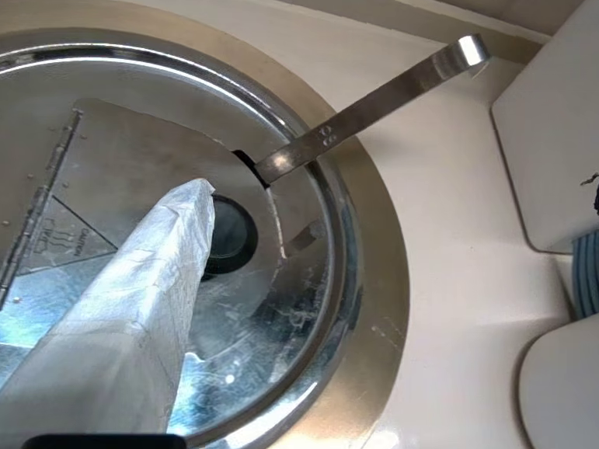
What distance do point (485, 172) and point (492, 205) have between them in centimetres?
3.0

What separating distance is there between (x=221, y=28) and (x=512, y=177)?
0.234 m

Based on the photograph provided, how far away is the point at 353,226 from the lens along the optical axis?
29.9 cm

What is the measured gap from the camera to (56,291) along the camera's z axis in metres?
0.232

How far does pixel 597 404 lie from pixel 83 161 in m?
0.279

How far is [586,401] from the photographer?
0.234m

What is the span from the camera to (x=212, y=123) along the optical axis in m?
0.296

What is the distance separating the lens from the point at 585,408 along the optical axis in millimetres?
236

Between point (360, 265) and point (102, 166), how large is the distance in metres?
0.145

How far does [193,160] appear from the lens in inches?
11.06

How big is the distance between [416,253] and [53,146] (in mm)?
209

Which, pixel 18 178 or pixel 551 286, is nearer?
pixel 18 178

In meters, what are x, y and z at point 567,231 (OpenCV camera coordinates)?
(0.177, 0.005, 0.309)

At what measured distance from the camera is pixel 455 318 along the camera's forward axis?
0.308m

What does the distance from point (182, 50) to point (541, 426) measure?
0.299 m

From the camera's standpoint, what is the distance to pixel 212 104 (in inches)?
11.85

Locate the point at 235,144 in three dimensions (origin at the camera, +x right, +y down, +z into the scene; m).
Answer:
(-0.036, -0.046, 0.295)

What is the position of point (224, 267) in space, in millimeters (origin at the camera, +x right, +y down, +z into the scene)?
(-37, 21, 260)

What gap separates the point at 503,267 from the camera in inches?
13.36

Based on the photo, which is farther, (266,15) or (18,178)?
(266,15)
